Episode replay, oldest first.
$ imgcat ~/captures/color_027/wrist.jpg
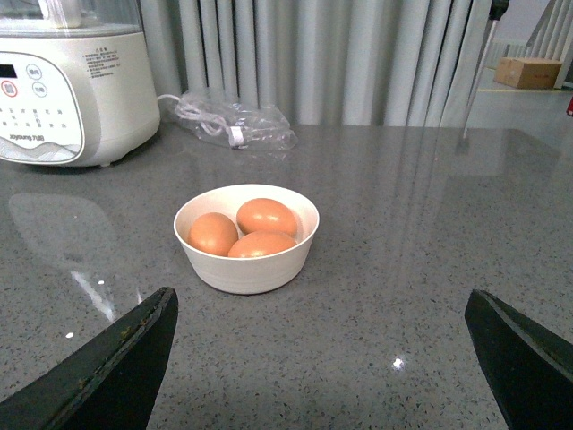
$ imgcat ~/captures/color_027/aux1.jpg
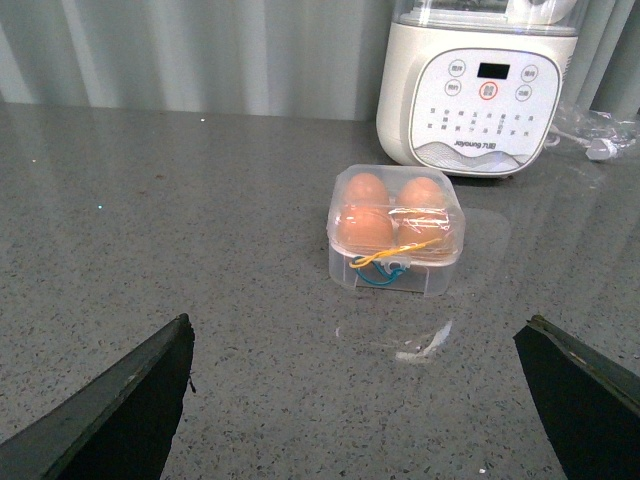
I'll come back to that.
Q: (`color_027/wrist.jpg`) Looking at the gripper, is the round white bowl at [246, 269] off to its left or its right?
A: Left, that's it.
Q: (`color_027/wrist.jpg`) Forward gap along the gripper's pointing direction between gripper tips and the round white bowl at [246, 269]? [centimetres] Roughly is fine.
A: 13 cm more.
